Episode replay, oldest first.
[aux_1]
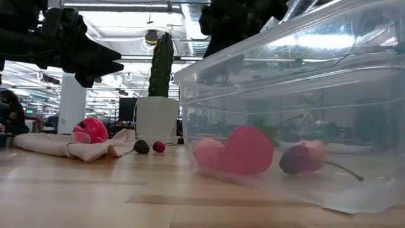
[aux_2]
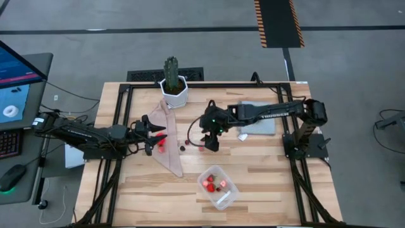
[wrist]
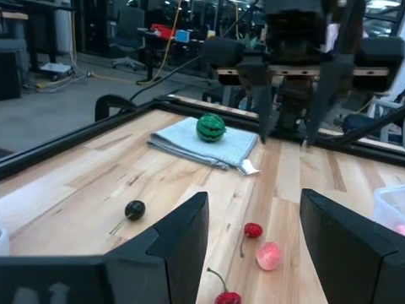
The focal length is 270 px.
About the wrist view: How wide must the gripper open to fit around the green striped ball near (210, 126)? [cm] ~6.1 centimetres
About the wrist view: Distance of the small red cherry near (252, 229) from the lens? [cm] ~34.1 centimetres
